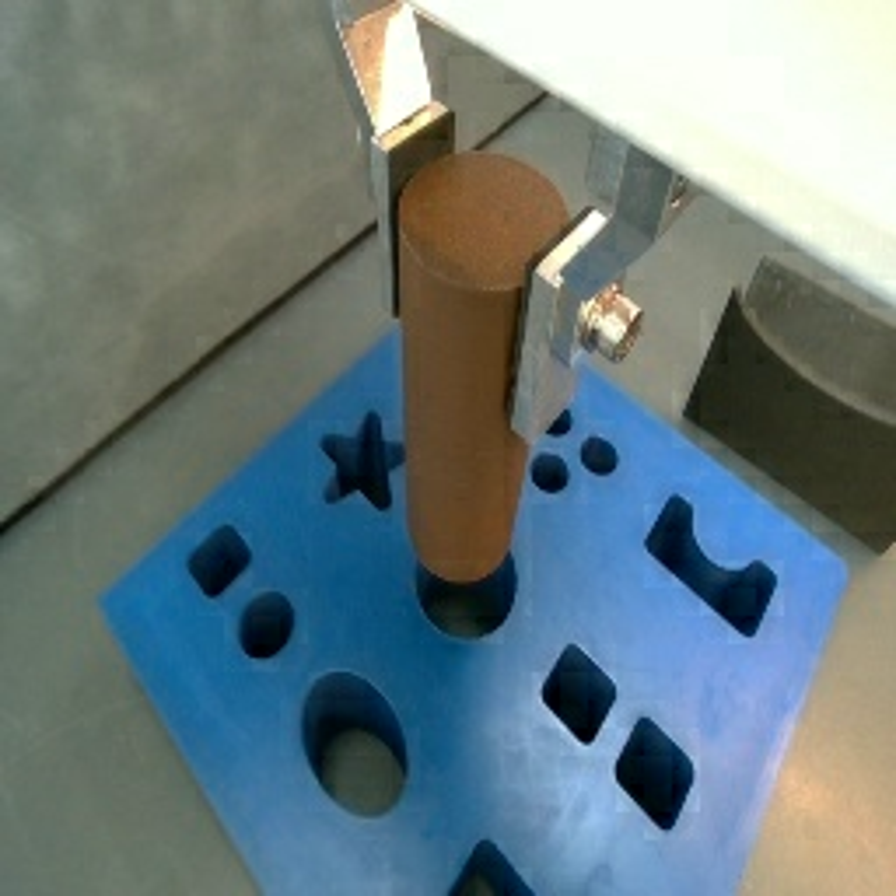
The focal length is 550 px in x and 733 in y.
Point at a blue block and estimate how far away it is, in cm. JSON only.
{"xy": [628, 726], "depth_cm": 20.4}
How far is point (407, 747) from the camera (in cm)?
19.9
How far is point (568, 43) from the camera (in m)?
0.079
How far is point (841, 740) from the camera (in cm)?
25.1
